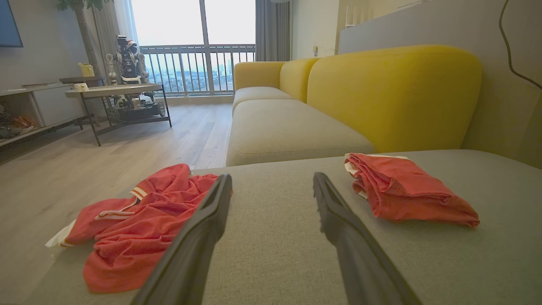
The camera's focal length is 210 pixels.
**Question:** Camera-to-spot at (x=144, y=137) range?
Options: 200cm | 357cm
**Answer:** 200cm

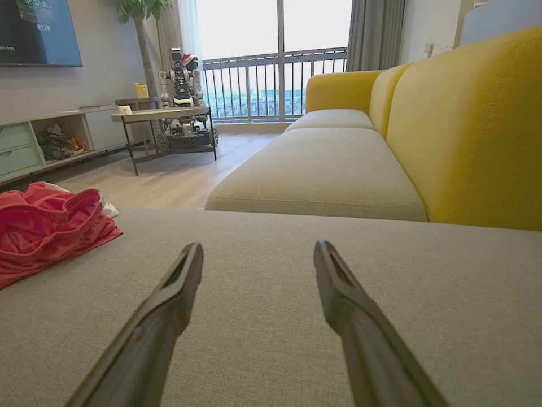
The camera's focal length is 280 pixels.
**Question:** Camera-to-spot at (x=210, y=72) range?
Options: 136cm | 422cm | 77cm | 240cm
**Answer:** 422cm

